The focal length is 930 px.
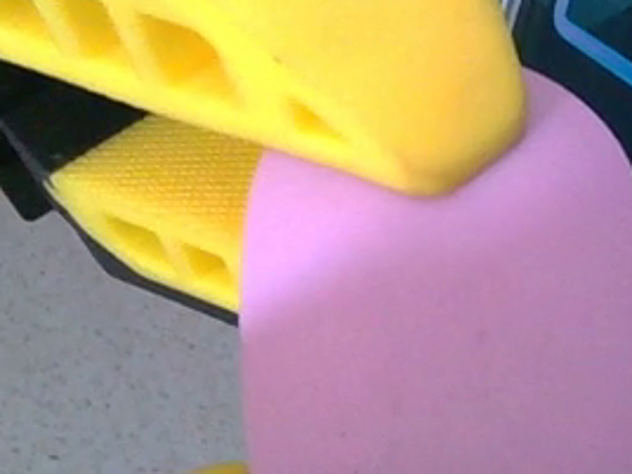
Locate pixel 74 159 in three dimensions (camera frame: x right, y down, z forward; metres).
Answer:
(-0.033, -0.011, 0.137)

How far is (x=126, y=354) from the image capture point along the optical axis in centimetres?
57.5

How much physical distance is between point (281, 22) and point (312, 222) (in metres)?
0.019

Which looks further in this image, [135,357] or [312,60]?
[135,357]

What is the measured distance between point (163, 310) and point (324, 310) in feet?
1.768

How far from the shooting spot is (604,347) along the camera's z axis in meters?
0.085

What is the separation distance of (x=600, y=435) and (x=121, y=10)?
5.9 cm

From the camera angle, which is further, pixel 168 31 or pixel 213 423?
pixel 213 423

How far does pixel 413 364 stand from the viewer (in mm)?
84

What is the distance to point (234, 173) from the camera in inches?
4.87

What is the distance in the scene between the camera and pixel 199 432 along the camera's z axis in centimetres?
53.0

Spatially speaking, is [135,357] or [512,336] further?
[135,357]

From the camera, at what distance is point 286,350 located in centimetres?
8.5

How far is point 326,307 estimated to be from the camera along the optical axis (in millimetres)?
86

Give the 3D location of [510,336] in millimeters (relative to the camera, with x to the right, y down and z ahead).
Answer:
(18, 9, 84)

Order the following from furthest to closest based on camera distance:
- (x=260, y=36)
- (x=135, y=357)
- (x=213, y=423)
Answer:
(x=135, y=357), (x=213, y=423), (x=260, y=36)

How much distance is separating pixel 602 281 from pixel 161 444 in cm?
45.8

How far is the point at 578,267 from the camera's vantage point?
8.6 cm

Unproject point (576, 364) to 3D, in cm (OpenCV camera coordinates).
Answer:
(2.4, 1.2, 8.4)

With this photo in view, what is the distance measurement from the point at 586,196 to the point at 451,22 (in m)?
0.022

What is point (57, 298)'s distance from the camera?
0.608 meters

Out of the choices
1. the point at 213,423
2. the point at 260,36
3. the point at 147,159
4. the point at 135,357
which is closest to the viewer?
the point at 260,36
